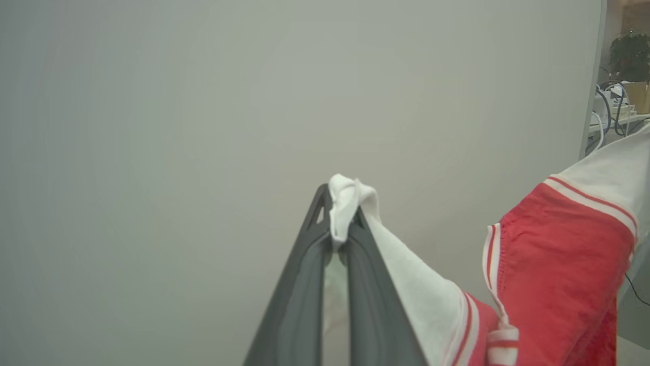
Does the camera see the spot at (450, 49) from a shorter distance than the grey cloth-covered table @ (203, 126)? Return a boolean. false
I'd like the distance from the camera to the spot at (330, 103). It's about 34.3 centimeters away.
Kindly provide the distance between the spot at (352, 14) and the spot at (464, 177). Around 33.0 centimeters.
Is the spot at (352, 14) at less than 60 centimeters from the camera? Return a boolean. true
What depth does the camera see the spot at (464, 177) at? The depth is 44.3 centimeters.
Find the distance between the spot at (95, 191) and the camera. About 29.1 centimeters from the camera.
